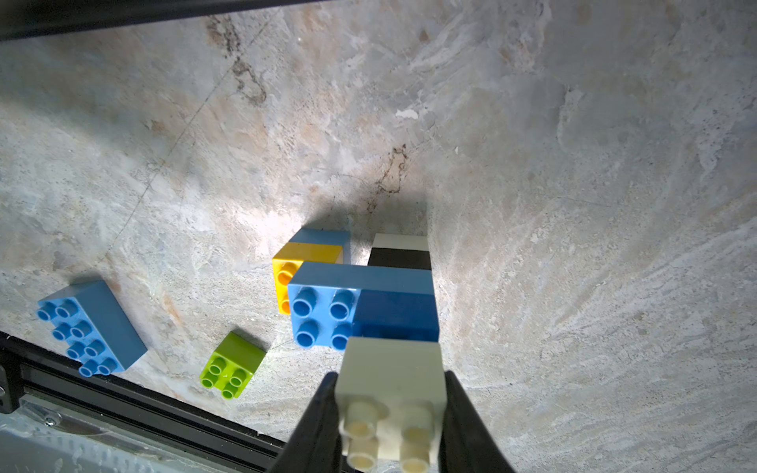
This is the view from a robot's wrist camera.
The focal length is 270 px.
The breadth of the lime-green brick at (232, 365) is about 31 mm.
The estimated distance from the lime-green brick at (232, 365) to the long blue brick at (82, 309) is 103 mm.
